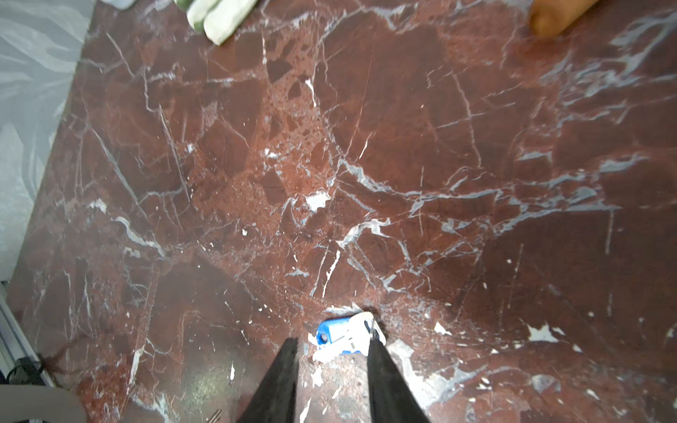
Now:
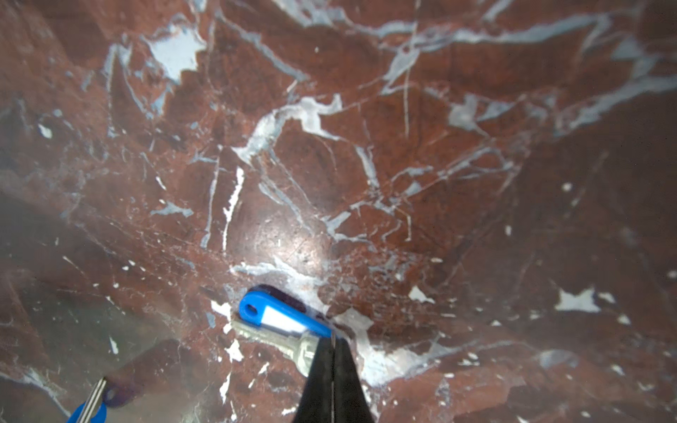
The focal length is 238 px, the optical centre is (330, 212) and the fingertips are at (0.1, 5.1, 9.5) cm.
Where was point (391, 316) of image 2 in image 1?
[425, 345]
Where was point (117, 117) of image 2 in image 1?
[282, 226]
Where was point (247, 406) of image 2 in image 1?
out of view
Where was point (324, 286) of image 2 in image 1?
[381, 322]
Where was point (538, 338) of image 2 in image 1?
[526, 364]
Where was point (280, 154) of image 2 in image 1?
[359, 244]
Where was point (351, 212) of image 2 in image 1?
[396, 274]
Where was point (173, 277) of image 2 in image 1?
[288, 316]
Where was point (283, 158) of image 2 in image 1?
[361, 245]
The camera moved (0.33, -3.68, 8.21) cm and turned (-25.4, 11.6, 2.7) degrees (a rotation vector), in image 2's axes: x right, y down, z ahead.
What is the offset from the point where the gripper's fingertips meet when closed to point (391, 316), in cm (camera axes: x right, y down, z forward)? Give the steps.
Match in image 1: (425, 345)
Lens distortion: small
Corrected for the turn = (425, 345) rotated by (25.4, -11.6, -2.7) degrees = (367, 221)
Disparity in y = 221 − 316 = -95 px
Pixels from centre = 221 − 212 = 9 px
Depth = (focal length × move down − pixels from centre × move ahead) / disparity = (238 × (-3.68) − 9 × 8.21) / (-95) = (-875.84 − 73.89) / (-95) = -949.73 / (-95) = 10.0 cm
Right of the camera ≈ 2.6 cm
Down from the camera ≈ 4.1 cm
Offset = (right, down, depth) − fingertips = (2.6, 4.1, 10.0) − (0.1, 5.1, 9.5) = (2.5, -1.0, 0.5) cm
Is that point where the fingertips would close? maybe
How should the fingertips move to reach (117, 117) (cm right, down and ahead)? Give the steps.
Match in image 1: (282, 226)
Lens distortion: small
Corrected for the turn = (282, 226) rotated by (25.4, -11.6, -2.7) degrees = (220, 116)
Disparity in x = 220 − 117 = 103 px
Pixels from centre = 220 − 330 = -110 px
Depth = (focal length × move right − pixels from centre × move ahead) / disparity = (238 × 0.33 − (-110) × 8.21) / 103 = (78.54 − (-903.1)) / 103 = 981.64 / 103 = 9.5 cm
Right of the camera ≈ -8.6 cm
Down from the camera ≈ -3.6 cm
Offset = (right, down, depth) − fingertips = (-8.6, -3.6, 9.5) − (0.1, 5.1, 9.5) = (-8.7, -8.7, 0.0) cm
Is that point where the fingertips would close? no
